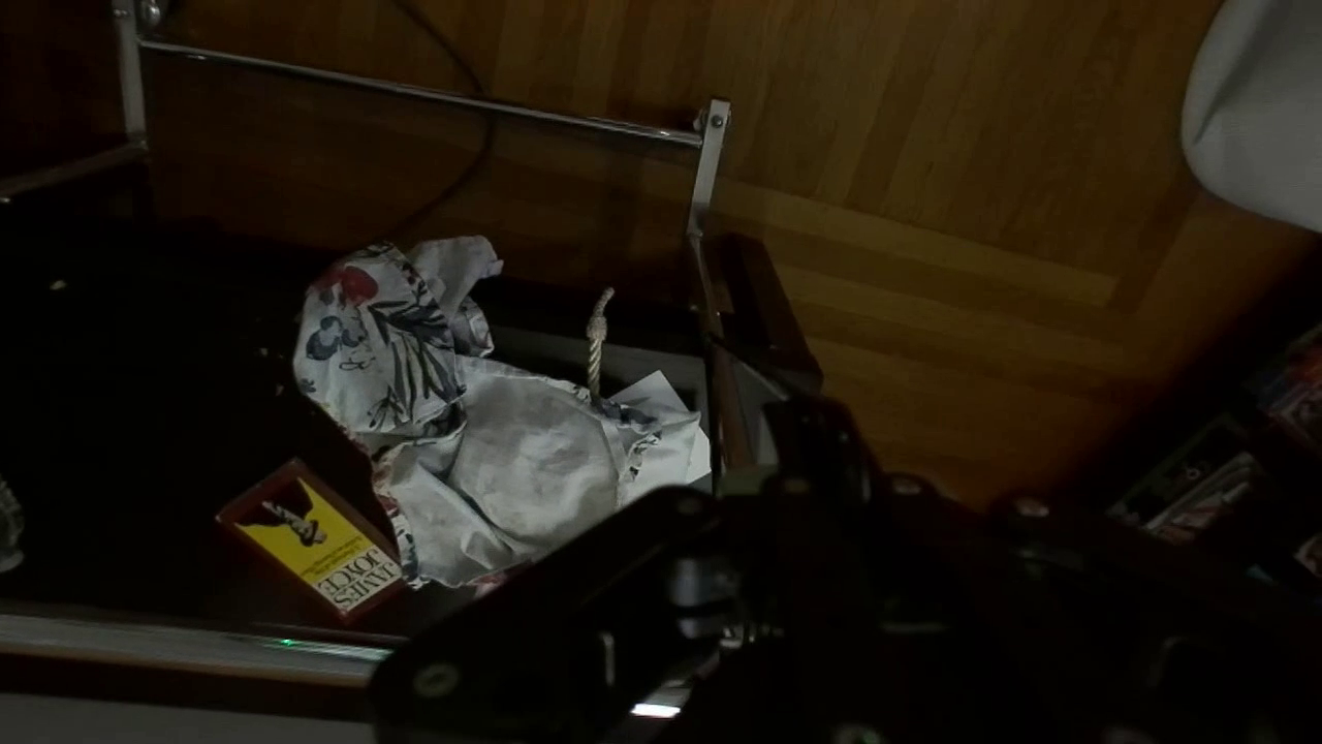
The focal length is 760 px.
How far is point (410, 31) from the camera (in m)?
1.01
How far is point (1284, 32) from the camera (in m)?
0.95
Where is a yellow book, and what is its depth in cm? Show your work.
Pixel: (336, 553)
Endpoints: (253, 485), (384, 601)
Size in the image = √((384 - 253)² + (601 - 485)²) = 175 px
Actual size ≈ 18.7 cm
Distance = focal length × actual size / size in the image = 760 × 18.7 / 175 = 81.2 cm
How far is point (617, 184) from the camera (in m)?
1.11
